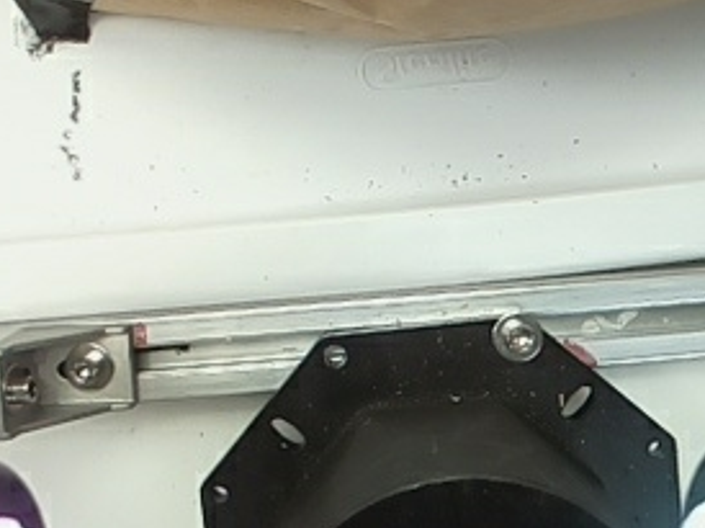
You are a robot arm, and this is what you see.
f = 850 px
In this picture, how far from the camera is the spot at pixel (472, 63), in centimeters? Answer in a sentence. The estimated depth of the spot at pixel (472, 63) from the camera is 28.0 centimeters.
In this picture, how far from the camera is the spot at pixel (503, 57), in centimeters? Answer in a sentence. The estimated depth of the spot at pixel (503, 57) from the camera is 28.0 centimeters.
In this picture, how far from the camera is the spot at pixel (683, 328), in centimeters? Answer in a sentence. The estimated depth of the spot at pixel (683, 328) from the camera is 29.1 centimeters.
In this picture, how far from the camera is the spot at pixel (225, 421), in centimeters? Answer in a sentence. The estimated depth of the spot at pixel (225, 421) from the camera is 30.2 centimeters.
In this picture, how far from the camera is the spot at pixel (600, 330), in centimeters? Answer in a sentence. The estimated depth of the spot at pixel (600, 330) from the camera is 29.1 centimeters.
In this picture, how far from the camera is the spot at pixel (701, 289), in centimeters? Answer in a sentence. The estimated depth of the spot at pixel (701, 289) from the camera is 28.8 centimeters.
